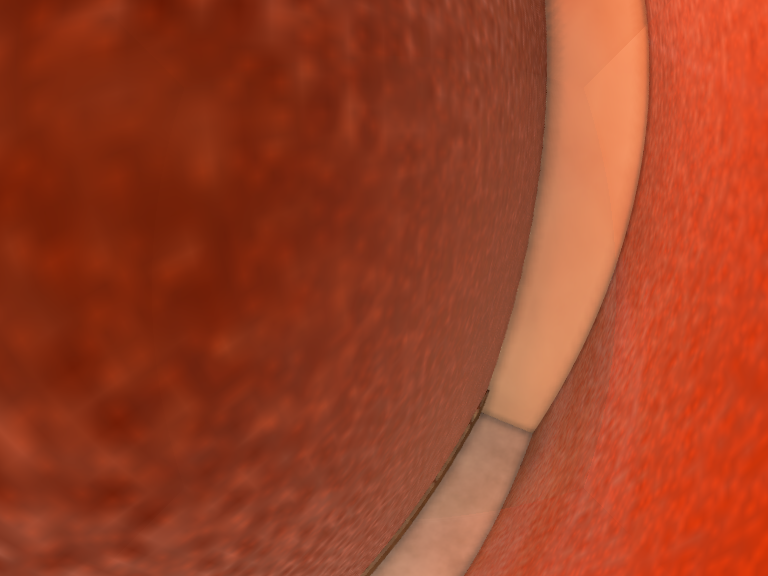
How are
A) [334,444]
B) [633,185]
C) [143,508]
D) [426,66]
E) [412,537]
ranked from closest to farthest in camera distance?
[143,508] < [426,66] < [334,444] < [633,185] < [412,537]

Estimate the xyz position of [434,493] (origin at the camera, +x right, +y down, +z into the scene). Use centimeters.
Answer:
(17.1, 69.6, 82.4)

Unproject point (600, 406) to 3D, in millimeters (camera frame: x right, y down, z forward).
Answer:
(367, 201, 379)

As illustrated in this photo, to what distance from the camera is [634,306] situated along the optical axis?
1.233ft

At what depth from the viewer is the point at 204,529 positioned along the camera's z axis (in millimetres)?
89

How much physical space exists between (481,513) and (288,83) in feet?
3.630

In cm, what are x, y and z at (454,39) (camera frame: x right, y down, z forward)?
(4.6, -16.1, 14.0)

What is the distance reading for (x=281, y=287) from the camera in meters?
0.101

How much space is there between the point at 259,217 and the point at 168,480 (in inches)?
4.05

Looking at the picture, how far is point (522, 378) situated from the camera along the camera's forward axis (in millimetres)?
915

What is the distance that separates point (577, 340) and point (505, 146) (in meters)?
0.696

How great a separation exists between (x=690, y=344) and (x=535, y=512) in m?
0.456

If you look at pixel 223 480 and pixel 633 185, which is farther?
pixel 633 185

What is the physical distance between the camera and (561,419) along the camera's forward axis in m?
0.625

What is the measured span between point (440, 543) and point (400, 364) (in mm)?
880

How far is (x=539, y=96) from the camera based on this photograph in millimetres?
436

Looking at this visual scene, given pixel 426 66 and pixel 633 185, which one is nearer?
pixel 426 66

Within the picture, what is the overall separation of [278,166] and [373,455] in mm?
242

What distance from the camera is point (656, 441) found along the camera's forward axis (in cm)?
16.6

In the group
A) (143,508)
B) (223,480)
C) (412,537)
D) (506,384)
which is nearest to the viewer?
(143,508)

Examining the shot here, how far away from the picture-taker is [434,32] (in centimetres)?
12.2

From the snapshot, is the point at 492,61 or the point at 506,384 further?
the point at 506,384

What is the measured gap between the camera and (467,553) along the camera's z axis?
24.61 inches
